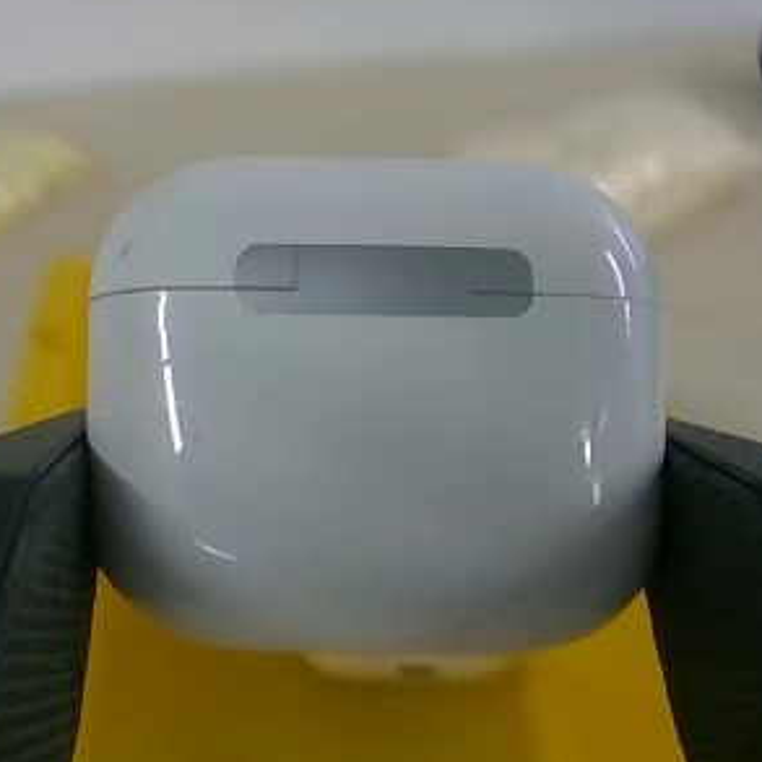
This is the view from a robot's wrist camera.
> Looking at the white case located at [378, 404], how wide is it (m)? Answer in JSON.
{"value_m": 0.050}
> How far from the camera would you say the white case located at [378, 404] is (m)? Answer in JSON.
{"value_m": 0.086}
